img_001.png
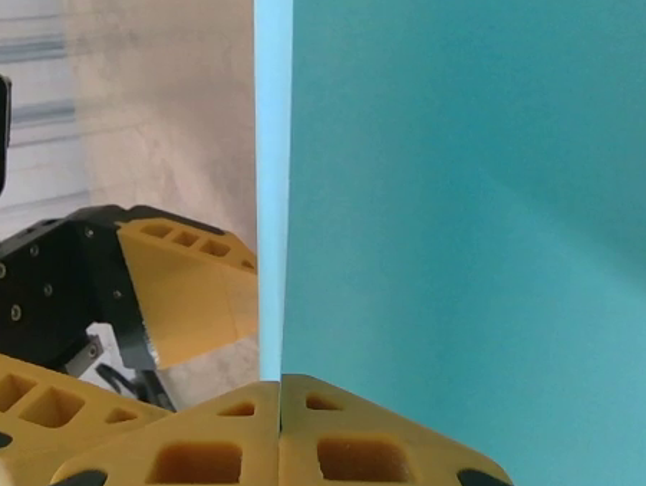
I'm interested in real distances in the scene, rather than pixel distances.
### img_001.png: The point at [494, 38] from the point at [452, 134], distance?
2.2 centimetres

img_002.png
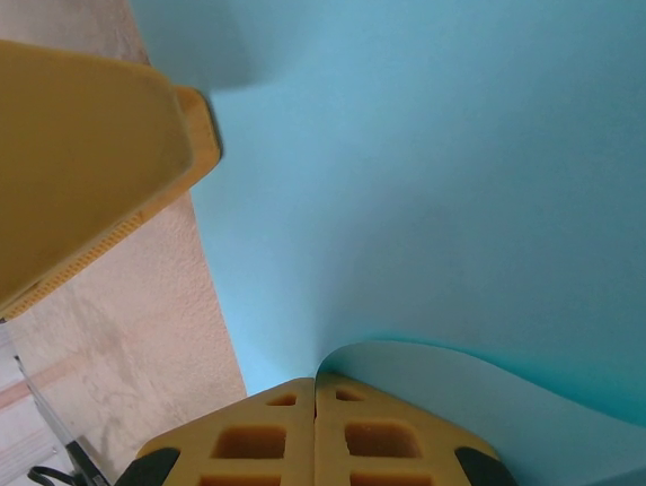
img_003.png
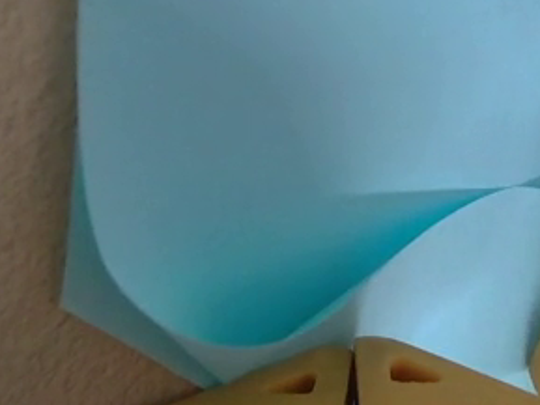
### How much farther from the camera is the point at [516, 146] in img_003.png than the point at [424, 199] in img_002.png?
3.0 centimetres

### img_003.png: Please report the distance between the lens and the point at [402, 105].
7.6 centimetres

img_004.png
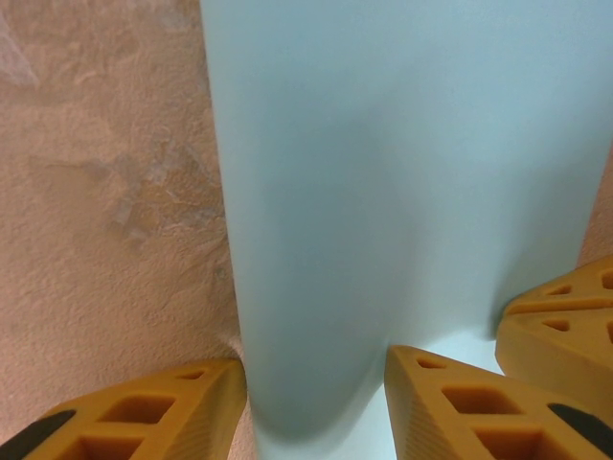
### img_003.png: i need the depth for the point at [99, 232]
6.3 centimetres

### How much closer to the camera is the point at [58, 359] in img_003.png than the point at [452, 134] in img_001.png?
5.2 centimetres

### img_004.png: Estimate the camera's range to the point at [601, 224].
9.4 centimetres

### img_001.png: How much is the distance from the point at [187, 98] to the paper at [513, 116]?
19.8 centimetres

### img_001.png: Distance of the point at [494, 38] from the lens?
10.7 centimetres

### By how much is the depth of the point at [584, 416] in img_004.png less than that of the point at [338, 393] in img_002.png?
2.5 centimetres

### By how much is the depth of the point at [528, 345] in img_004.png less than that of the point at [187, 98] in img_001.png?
18.4 centimetres

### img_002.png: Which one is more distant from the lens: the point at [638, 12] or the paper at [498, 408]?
the paper at [498, 408]

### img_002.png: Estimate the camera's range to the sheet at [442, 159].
5.7 centimetres

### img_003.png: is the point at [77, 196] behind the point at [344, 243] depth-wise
no

